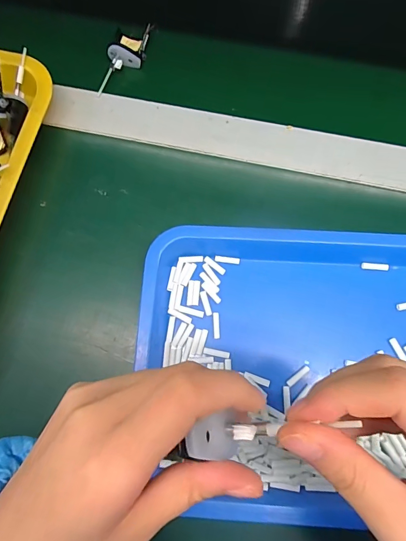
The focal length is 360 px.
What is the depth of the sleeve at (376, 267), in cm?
33.2
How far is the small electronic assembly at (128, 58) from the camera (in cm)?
39.2
